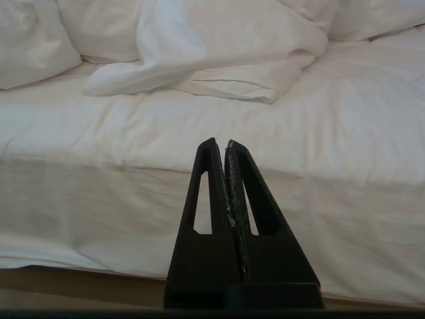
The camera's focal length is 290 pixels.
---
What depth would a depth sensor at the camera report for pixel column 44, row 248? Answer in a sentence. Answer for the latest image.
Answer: As far as I can tell, pixel column 44, row 248 is 498 millimetres from the camera.
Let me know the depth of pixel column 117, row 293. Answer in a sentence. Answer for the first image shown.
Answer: The range from the camera to pixel column 117, row 293 is 723 millimetres.
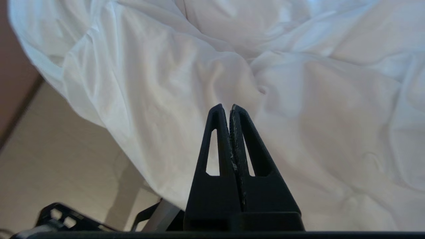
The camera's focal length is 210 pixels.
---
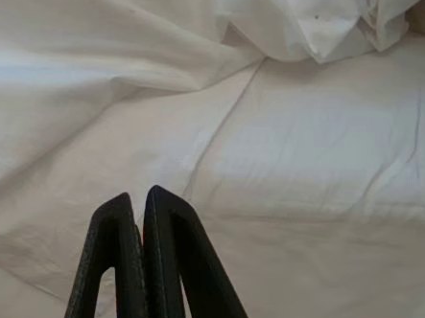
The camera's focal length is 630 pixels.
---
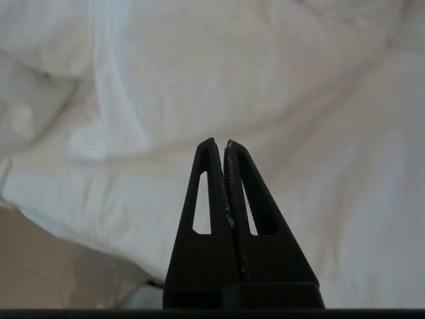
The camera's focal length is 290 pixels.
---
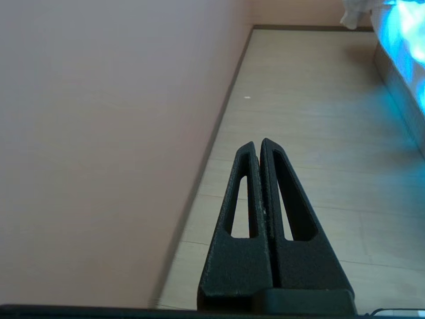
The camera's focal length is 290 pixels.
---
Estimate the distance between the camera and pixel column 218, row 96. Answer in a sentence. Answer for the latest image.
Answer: Along the camera's viewing axis, pixel column 218, row 96 is 1326 millimetres out.
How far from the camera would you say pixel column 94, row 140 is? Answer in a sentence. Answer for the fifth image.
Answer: The image puts pixel column 94, row 140 at a depth of 466 millimetres.
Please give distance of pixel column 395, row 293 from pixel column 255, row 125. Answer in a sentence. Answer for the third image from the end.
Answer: Measured point to point, pixel column 395, row 293 and pixel column 255, row 125 are 150 millimetres apart.
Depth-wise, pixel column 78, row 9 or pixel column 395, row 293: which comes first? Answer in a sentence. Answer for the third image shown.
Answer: Comparing how far pixel column 78, row 9 and pixel column 395, row 293 are from the camera, the nearer is pixel column 78, row 9.
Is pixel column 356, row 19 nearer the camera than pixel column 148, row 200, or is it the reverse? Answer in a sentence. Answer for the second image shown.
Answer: Out of pixel column 356, row 19 and pixel column 148, row 200, closest to the camera is pixel column 356, row 19.
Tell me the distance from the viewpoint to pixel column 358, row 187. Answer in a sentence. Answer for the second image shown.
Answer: Measured from the camera, pixel column 358, row 187 is 248 millimetres away.
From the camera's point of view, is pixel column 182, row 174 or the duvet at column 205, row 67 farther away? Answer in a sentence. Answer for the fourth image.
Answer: Looking at the duvet at column 205, row 67 and pixel column 182, row 174, the one further back is pixel column 182, row 174.
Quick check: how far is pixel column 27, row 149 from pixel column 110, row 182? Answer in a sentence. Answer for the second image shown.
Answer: The estimated distance from pixel column 110, row 182 to pixel column 27, row 149 is 731 millimetres.
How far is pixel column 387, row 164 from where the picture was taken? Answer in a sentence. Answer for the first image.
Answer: The camera is separated from pixel column 387, row 164 by 356 millimetres.
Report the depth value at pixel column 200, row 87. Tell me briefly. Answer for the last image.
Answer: The depth of pixel column 200, row 87 is 1023 millimetres.
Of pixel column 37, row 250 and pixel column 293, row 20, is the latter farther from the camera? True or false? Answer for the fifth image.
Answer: True
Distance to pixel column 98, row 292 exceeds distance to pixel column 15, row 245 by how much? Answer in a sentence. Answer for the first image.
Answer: The depth of pixel column 98, row 292 minus the depth of pixel column 15, row 245 comes out to 225 millimetres.
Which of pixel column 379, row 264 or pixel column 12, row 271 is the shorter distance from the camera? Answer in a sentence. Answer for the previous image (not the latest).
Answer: Of pixel column 379, row 264 and pixel column 12, row 271, the lower depth value goes to pixel column 379, row 264.
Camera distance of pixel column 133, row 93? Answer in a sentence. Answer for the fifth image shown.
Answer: Seen from the camera, pixel column 133, row 93 lies at a depth of 574 millimetres.
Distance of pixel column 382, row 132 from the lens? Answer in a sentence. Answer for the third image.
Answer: Relative to the camera, pixel column 382, row 132 sits at a depth of 432 millimetres.
